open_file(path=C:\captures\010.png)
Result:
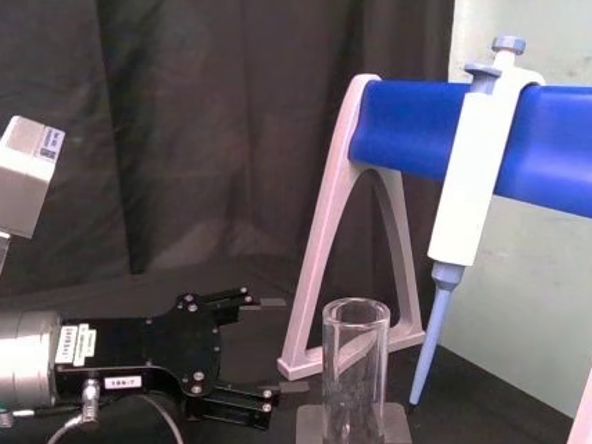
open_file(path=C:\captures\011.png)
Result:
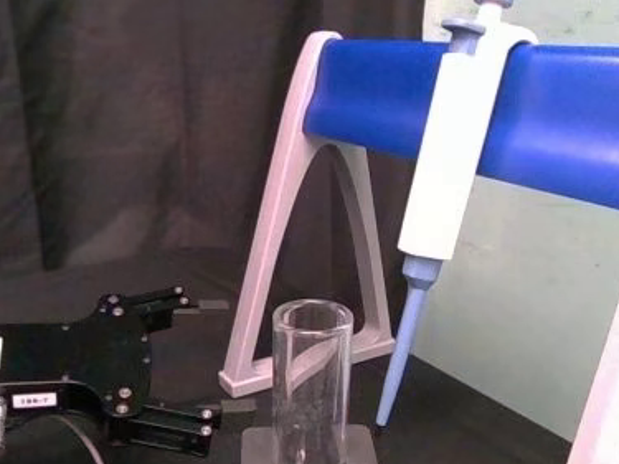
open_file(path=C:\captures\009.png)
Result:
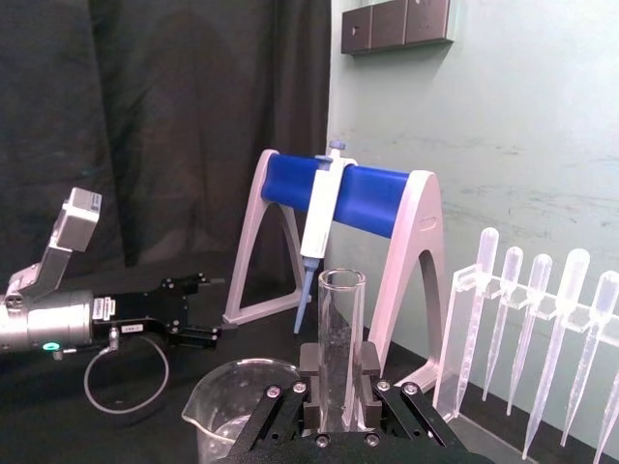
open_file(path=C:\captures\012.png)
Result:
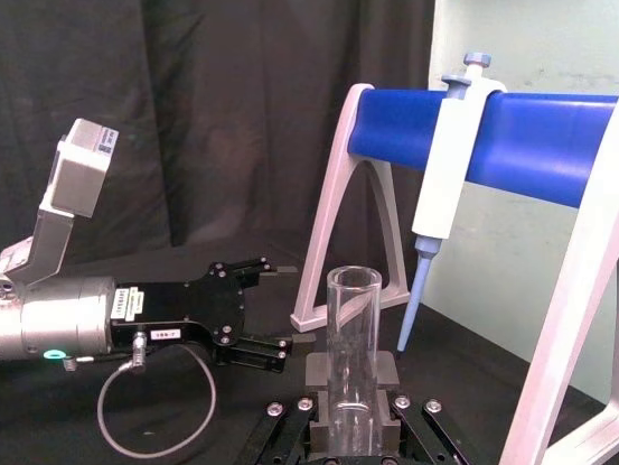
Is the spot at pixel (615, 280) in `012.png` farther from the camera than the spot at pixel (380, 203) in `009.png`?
Yes
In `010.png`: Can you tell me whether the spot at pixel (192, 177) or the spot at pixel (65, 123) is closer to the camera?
The spot at pixel (65, 123)
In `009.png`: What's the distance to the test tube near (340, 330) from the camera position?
0.136 meters
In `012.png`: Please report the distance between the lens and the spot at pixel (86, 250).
0.722 meters
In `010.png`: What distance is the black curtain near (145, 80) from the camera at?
0.719 meters
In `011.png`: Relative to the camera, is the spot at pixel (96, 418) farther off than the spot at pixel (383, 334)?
No
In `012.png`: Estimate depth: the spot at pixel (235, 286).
0.365 meters
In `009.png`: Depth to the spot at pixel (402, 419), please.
0.125 meters
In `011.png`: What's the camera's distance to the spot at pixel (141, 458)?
0.434 meters
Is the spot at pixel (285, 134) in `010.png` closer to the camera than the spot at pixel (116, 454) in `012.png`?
No
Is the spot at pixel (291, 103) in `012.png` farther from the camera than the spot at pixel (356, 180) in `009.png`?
Yes
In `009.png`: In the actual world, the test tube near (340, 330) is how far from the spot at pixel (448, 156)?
0.715 meters
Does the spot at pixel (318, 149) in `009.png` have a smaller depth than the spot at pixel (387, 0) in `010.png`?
No
